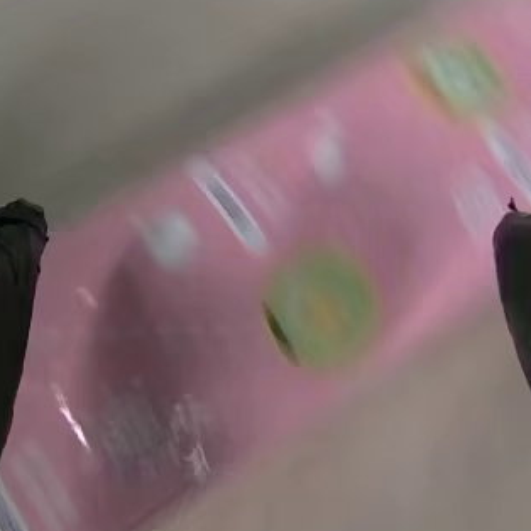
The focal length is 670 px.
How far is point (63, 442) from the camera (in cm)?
11.2
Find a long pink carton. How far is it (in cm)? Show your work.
Pixel: (230, 296)
Edge pixels: (217, 149), (366, 379)
Apparent span = √((366 - 217)² + (379 - 149)²) = 274 px
Physical span ≈ 5.4 cm
Distance = focal length · physical span / apparent span = 670 · 5.4 / 274 = 13.2 cm
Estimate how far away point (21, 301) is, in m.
0.092
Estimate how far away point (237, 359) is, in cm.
12.0
